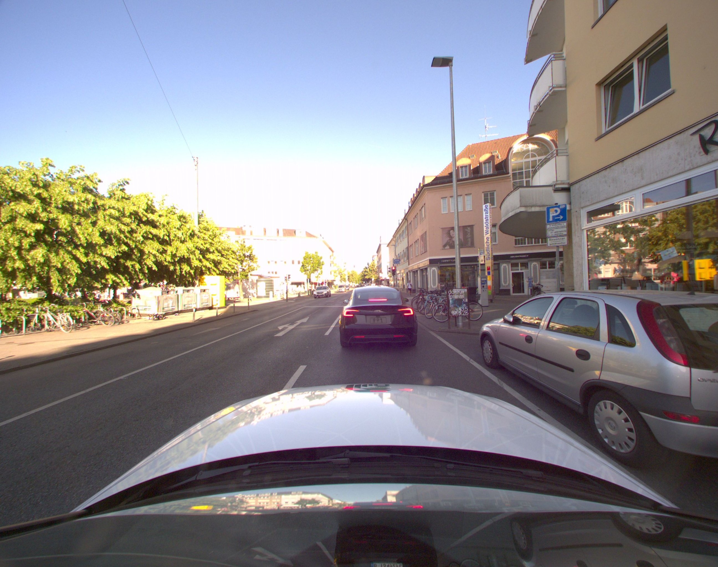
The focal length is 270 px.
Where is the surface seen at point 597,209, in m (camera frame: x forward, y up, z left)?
(8.21, 2.17, -7.12)

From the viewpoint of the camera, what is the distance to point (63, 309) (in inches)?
404

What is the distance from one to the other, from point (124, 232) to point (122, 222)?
3.03ft

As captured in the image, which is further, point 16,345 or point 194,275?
point 194,275

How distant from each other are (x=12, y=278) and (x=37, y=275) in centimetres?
82

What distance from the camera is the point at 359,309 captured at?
586 cm

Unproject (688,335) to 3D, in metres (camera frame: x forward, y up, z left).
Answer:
(2.17, -0.43, -2.63)

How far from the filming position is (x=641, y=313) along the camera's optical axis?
7.51 feet

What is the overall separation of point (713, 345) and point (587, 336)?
2.56 ft

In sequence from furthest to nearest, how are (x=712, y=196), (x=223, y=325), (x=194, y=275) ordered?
1. (x=194, y=275)
2. (x=223, y=325)
3. (x=712, y=196)

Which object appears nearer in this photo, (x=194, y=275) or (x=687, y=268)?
(x=687, y=268)

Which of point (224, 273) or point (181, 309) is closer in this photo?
point (181, 309)

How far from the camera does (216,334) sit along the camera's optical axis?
917 centimetres

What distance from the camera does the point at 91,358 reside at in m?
6.50

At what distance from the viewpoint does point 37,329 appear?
10100 mm

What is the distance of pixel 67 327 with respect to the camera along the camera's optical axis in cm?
1026

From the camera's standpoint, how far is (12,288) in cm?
1014

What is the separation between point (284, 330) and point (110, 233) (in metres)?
10.7

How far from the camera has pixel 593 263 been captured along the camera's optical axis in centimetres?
807

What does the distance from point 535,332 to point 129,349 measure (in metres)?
9.92

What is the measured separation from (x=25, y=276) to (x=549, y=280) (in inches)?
1264

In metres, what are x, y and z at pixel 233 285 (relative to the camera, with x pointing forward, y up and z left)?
(38.89, -0.54, 18.97)

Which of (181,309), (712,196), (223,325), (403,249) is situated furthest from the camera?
(403,249)
